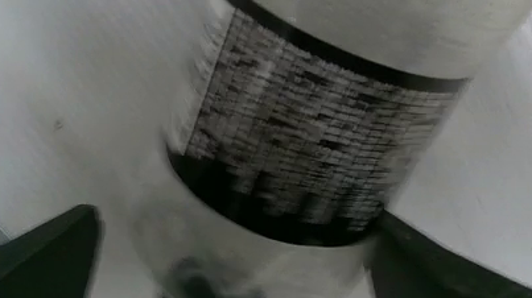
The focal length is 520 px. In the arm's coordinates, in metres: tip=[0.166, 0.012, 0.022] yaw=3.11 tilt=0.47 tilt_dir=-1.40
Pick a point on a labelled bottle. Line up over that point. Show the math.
Labelled bottle: pixel (324, 129)
Where the gripper would land: (228, 218)
Offset right in the image ~ 0.024 m
Offset up in the image ~ 0.045 m
Image right, in the arm's axes = (cos(yaw), sin(yaw)) = (cos(3.11), sin(3.11)) = (-1.000, 0.032)
Image up, in the arm's axes = (-sin(yaw), cos(yaw)) = (-0.032, -1.000)
Move = offset right * image right + offset up * image up = 0.024 * (-1.000, 0.032) + 0.045 * (-0.032, -1.000) = (-0.025, -0.044) m
Target = tip + move = (0.166, 0.012) + (-0.025, -0.044) = (0.141, -0.032) m
Length of the move = sqrt((-0.025)**2 + (-0.044)**2) = 0.051 m
Lined up before moving (within 0.02 m)? 0.051 >= 0.02, so no
